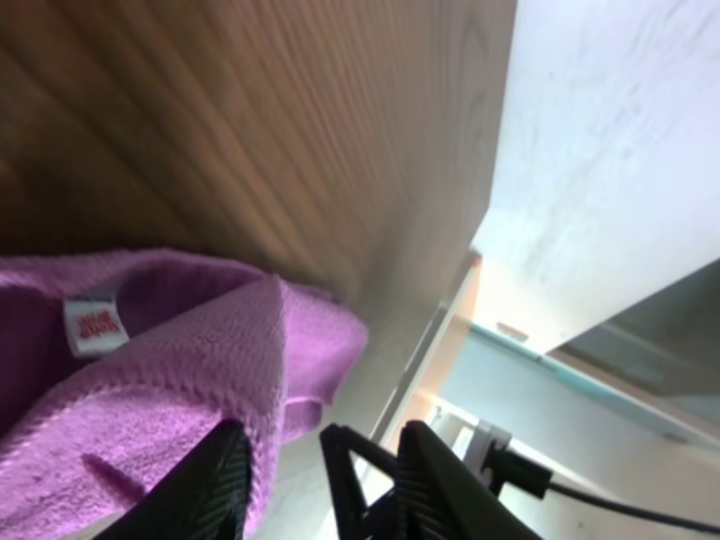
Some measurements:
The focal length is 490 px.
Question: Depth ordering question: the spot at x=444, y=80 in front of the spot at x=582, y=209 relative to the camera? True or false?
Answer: true

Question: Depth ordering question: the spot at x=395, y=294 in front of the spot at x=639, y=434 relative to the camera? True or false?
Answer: true

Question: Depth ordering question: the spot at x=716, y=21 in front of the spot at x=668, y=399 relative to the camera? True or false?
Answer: true

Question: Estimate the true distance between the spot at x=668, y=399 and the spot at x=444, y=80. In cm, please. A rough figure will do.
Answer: Looks like 218 cm.

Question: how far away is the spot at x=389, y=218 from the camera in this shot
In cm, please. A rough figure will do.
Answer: Estimated at 41 cm.

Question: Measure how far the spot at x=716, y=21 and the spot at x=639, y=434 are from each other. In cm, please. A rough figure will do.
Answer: Best guess: 230 cm.

